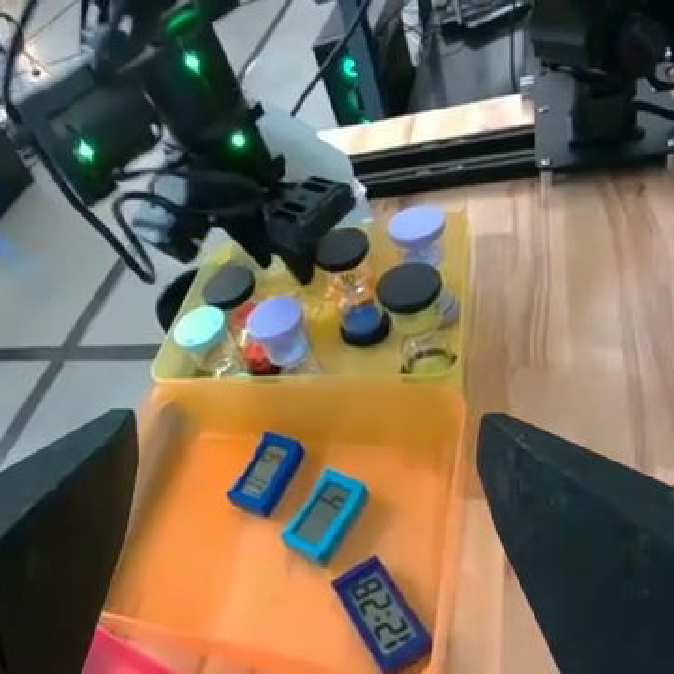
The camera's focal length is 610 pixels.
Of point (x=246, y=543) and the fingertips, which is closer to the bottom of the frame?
point (x=246, y=543)

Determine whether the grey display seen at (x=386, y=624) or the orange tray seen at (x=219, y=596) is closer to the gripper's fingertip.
grey display

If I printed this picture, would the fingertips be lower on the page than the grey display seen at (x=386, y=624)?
no

